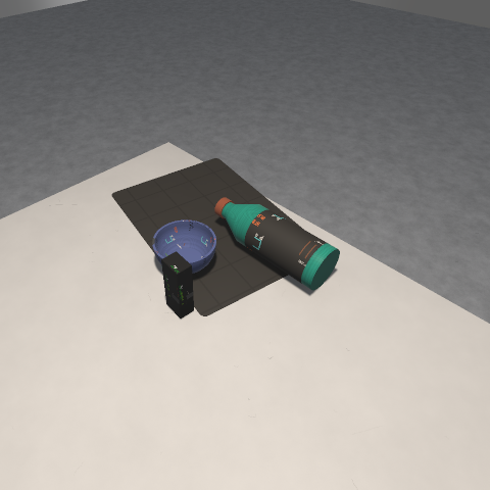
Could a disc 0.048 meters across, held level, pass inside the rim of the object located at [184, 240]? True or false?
true

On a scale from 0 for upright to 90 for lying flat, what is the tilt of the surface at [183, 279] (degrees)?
0

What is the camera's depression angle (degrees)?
43

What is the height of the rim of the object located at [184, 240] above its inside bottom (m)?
0.038

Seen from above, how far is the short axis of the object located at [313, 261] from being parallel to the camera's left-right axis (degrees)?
51

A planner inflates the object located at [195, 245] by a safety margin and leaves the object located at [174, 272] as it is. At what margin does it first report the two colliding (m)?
0.019

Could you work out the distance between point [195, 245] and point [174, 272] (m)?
0.143

